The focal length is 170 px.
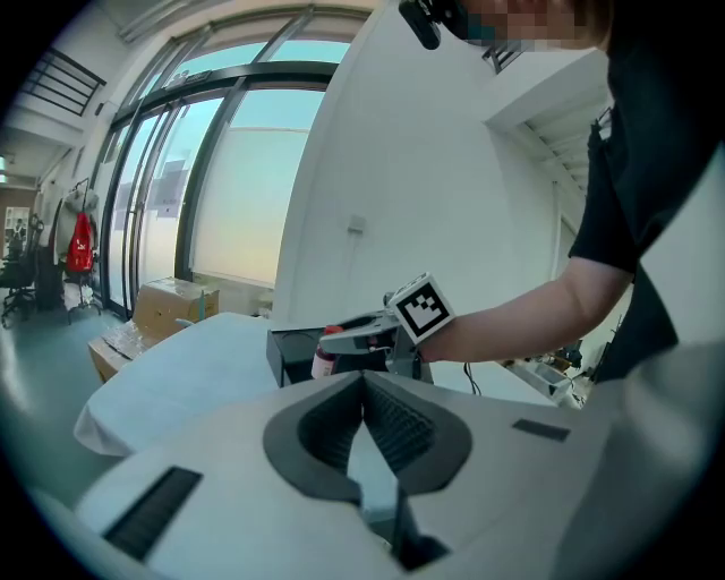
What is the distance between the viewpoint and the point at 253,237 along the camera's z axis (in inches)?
43.71

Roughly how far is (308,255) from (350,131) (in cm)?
77.0

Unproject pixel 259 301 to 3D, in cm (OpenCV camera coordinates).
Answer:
(-96.9, 12.5, 146.8)

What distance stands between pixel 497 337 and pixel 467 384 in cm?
40.8

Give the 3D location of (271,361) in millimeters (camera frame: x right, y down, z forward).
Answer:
(-226, 181, 374)

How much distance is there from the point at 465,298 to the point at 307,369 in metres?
1.08

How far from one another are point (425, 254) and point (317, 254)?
0.61m

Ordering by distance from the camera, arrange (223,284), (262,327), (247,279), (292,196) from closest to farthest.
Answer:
(262,327) < (292,196) < (247,279) < (223,284)

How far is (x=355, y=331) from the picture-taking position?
241mm

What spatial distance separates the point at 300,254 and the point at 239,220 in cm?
71.0

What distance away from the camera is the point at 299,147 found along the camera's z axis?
1.03 m

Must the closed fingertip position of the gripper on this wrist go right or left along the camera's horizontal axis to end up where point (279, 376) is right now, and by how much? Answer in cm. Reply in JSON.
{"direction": "left", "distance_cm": 18.6}

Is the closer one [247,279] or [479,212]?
[479,212]

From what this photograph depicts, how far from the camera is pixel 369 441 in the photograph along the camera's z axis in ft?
0.79

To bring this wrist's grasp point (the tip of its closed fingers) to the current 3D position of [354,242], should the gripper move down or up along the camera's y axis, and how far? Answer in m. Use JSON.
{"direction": "up", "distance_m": 0.299}

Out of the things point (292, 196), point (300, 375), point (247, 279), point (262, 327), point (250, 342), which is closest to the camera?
point (300, 375)

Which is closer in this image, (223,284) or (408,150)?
(408,150)

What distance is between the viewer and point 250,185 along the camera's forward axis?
3.395 ft

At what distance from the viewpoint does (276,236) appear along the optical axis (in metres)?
1.13

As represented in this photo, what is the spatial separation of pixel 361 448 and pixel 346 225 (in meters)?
0.89

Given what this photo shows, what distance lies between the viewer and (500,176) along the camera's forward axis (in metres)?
0.95

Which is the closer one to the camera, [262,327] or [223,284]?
[262,327]

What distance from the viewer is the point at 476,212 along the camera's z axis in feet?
3.17

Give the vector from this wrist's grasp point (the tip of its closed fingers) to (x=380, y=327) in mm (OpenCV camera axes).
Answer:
(15, 1, 120)

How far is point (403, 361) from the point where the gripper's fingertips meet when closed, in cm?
12.4

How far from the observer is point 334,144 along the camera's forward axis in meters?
0.79

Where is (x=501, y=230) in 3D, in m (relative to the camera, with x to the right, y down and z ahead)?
(1.012, -0.426, 1.018)
